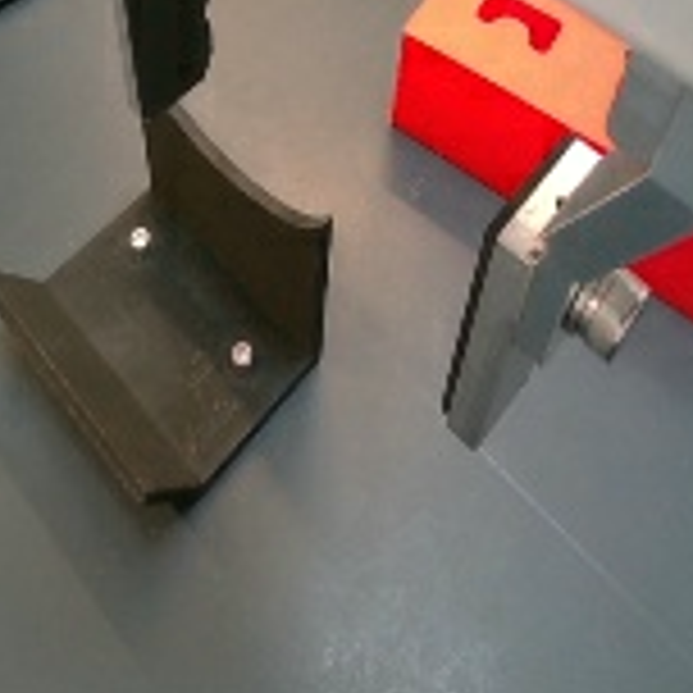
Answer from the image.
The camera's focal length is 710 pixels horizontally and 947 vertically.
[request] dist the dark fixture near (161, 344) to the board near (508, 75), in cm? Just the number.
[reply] 20.1
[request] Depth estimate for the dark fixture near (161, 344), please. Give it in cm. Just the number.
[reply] 33.3
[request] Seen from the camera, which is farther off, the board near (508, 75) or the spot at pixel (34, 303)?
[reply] board near (508, 75)
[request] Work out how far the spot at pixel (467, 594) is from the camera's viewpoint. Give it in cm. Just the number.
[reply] 30.1
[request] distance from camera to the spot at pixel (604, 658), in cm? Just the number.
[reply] 29.4
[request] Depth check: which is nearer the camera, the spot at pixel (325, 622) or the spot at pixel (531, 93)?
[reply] spot at pixel (325, 622)
